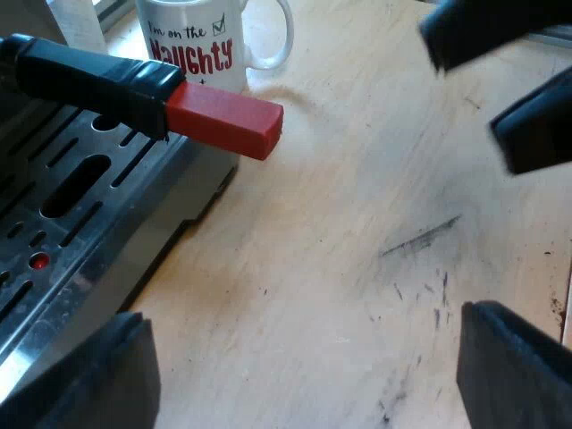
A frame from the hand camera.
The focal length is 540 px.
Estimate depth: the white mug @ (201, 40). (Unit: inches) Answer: Estimated at 16.5 inches.
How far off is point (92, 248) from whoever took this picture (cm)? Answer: Roughly 30.0 centimeters.
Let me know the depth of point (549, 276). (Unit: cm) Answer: Somewhere near 35.2 centimeters.
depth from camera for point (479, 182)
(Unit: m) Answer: About 0.407 meters from the camera.
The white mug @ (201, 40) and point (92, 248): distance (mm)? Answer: Close to 200 millimeters.
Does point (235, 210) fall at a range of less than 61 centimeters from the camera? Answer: Yep
